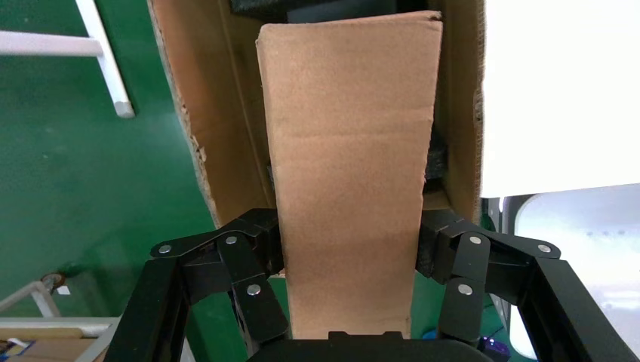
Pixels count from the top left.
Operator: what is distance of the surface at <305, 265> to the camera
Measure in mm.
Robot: 133 millimeters
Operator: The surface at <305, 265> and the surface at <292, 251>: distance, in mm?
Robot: 8 millimeters
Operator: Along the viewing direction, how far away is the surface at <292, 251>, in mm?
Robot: 130 millimeters
